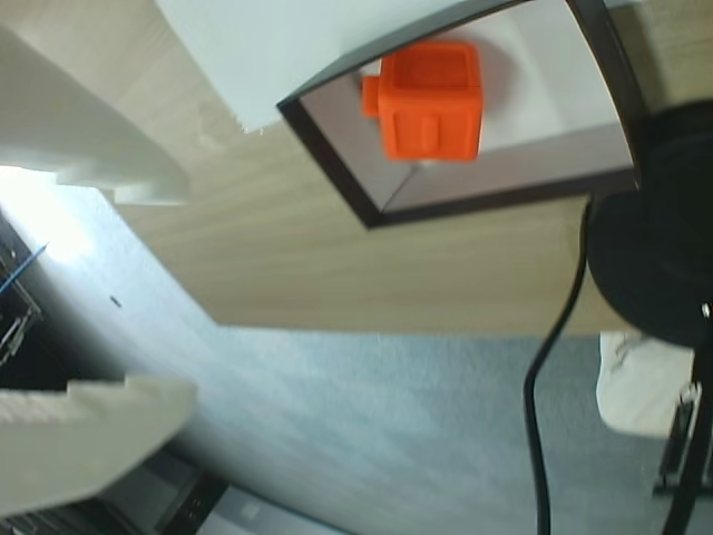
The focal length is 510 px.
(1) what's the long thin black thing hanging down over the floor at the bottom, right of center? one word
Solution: Cable
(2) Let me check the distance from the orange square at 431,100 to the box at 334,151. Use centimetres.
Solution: 6.5 cm
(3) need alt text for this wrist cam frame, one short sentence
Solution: A robot gripper near a wooden table with an orange block in a dark-rimmed open box.
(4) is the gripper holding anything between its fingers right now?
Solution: No, it's empty
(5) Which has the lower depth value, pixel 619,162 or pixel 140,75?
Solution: Pixel 619,162
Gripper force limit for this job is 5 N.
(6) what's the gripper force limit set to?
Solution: 5 N
